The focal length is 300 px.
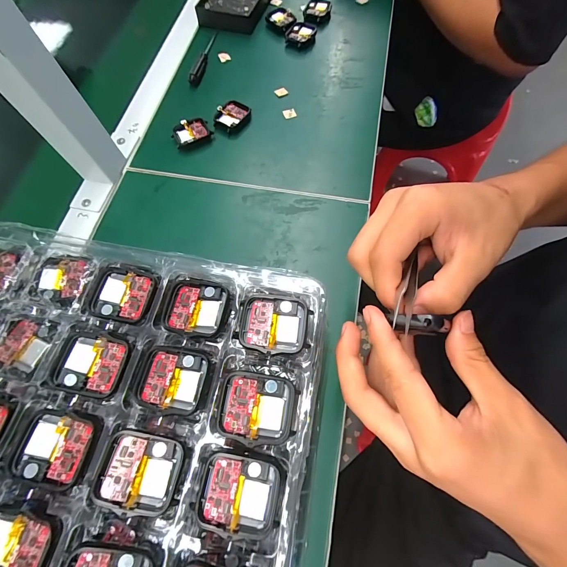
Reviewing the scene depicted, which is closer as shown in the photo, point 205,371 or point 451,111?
point 205,371

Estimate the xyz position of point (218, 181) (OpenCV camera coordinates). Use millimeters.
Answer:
(-77, -122, 354)

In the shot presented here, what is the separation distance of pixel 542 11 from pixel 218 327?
0.556 m

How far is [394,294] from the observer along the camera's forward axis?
0.610 ft

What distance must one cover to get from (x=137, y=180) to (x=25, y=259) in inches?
6.79

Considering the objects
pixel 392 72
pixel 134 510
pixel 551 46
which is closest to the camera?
pixel 134 510

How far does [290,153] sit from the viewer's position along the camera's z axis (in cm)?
36.8

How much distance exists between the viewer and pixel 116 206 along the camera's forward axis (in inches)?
13.63

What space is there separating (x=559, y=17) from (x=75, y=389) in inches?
26.06

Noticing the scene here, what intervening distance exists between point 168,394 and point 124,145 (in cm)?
33.6

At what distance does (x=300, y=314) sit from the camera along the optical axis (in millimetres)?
200

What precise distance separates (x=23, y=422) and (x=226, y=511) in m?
0.134

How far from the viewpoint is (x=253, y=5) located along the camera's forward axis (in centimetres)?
46.3

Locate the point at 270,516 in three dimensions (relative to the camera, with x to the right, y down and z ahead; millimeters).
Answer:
(-7, 130, 165)

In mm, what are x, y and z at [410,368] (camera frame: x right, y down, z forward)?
(71, 47, 165)

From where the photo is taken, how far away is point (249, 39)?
0.454 meters

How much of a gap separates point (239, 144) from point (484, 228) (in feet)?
0.977

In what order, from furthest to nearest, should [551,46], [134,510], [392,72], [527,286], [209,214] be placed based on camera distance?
[392,72]
[551,46]
[209,214]
[527,286]
[134,510]

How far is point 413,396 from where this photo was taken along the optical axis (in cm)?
15.9

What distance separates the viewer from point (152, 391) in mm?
184

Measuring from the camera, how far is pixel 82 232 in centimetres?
33.7

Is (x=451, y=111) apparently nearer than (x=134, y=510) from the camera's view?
No
